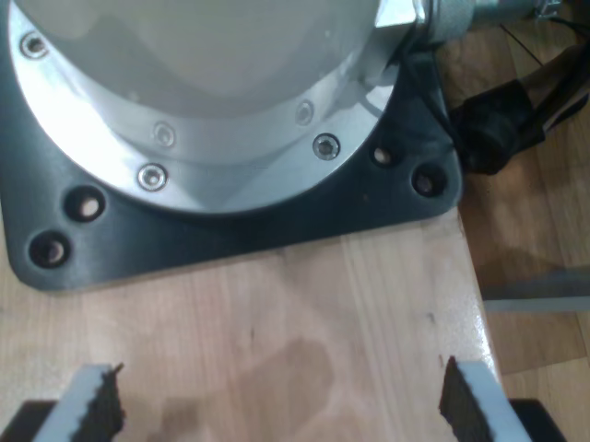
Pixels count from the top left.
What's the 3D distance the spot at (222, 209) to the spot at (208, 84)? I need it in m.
~0.077 meters

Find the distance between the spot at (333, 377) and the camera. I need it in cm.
~18.5 centimeters

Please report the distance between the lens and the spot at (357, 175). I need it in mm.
~176 millimeters

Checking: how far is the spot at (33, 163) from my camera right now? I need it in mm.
~177 millimeters

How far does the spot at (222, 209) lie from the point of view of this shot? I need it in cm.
~16.5 centimeters

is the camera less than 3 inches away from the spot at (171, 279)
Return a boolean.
false

